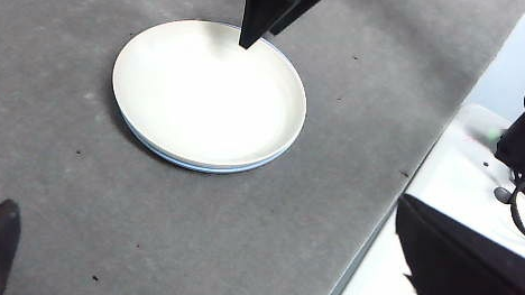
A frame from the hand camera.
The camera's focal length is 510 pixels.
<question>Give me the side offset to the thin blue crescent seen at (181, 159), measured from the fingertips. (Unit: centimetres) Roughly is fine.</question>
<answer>left by 3 centimetres</answer>
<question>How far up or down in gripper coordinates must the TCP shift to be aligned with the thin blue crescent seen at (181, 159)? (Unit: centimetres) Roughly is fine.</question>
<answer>down by 16 centimetres</answer>
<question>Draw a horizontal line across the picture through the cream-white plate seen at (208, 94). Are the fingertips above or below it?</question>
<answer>below</answer>
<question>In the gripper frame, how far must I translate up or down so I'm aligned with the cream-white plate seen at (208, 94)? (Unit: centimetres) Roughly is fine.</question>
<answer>down by 13 centimetres</answer>
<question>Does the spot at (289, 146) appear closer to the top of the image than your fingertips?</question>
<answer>yes</answer>
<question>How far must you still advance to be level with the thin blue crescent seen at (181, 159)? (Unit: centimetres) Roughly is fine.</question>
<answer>33 centimetres</answer>
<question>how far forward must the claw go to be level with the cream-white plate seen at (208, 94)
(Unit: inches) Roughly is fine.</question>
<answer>16 inches</answer>
